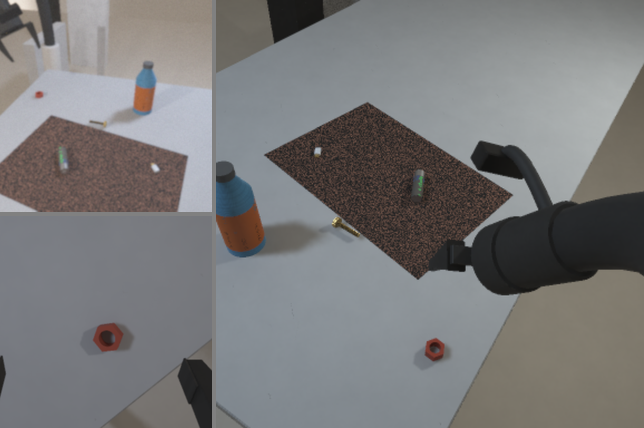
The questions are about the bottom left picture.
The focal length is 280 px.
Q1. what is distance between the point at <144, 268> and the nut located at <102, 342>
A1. 8.4 cm

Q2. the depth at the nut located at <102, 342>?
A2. 28.8 cm

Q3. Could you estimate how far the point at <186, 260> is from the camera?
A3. 26.5 cm

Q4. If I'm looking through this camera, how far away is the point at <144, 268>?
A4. 27.4 cm

